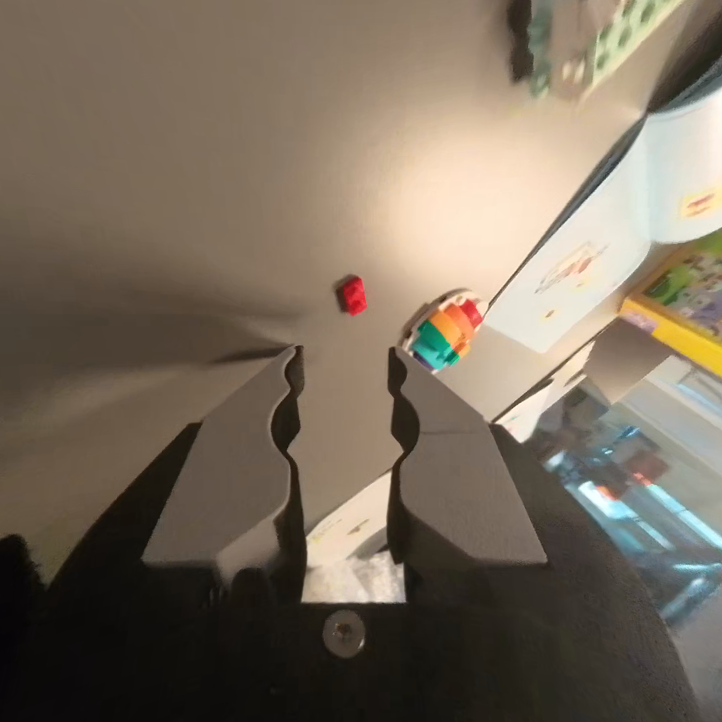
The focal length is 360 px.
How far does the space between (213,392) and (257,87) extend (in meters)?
0.10

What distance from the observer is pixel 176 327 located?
11.5 centimetres

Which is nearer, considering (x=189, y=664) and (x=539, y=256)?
(x=189, y=664)

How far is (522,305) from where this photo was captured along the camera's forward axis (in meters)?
0.26

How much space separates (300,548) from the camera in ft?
1.05

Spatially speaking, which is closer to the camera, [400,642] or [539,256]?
[400,642]

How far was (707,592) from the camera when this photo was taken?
399.3 centimetres

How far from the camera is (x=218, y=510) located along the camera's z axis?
69mm

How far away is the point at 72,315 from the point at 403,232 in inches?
4.53

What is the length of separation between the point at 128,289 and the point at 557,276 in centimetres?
25.9

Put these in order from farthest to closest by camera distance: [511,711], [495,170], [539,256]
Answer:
1. [539,256]
2. [495,170]
3. [511,711]

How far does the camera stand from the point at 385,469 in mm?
325

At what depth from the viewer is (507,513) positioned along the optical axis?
0.07 metres

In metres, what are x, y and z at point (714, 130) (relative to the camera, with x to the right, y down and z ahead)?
(0.182, -0.118, 0.203)

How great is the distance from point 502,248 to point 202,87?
159 millimetres

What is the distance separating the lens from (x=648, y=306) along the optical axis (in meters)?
0.39

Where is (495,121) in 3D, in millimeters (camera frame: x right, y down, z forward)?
(48, -87, 141)

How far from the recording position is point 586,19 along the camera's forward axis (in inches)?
4.33

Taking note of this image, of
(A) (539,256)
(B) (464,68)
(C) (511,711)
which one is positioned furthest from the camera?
(A) (539,256)

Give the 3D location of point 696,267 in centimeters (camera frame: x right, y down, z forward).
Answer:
(33.7, -9.2, 38.8)

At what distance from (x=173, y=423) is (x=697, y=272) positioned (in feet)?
1.62

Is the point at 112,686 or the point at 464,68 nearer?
the point at 112,686
